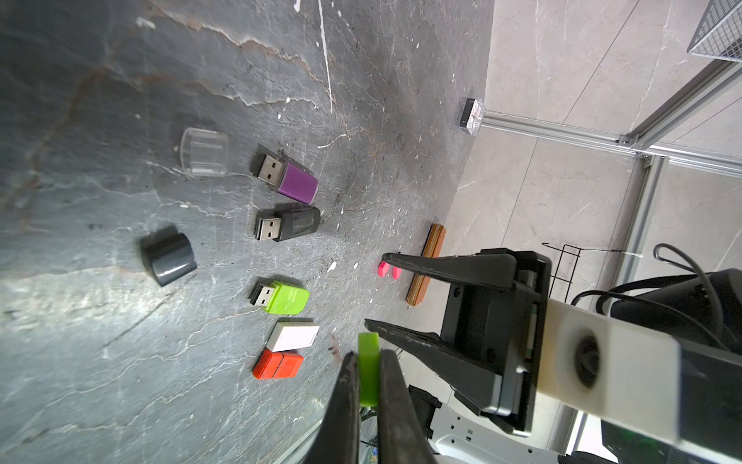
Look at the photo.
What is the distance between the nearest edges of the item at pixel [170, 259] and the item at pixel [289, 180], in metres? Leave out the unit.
0.04
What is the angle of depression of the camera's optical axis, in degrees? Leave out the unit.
21
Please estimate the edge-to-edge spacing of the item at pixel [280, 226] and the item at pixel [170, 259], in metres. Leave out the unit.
0.04
